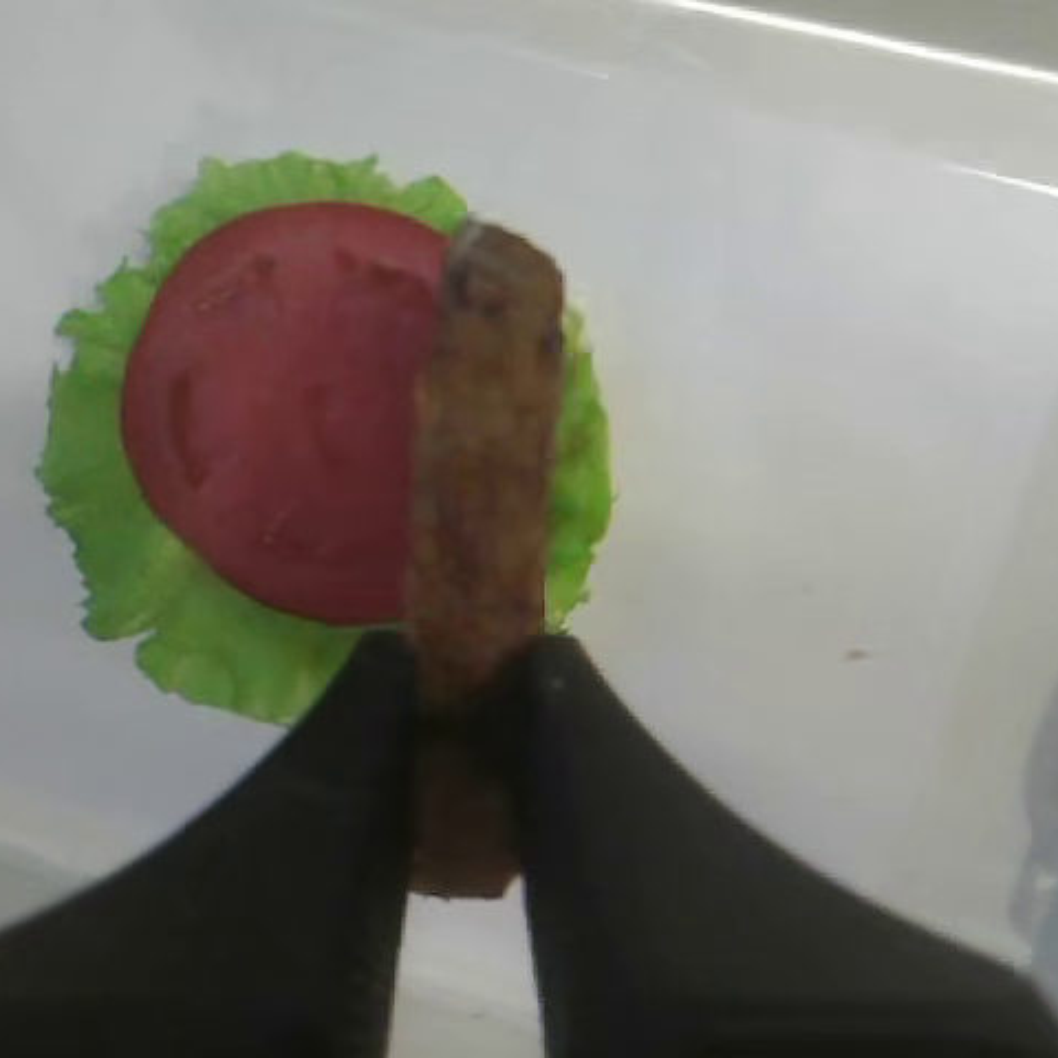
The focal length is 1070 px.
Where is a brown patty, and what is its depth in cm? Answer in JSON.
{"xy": [483, 472], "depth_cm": 11.2}
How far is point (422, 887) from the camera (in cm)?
11.9
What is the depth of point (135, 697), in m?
0.26
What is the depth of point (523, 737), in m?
0.11
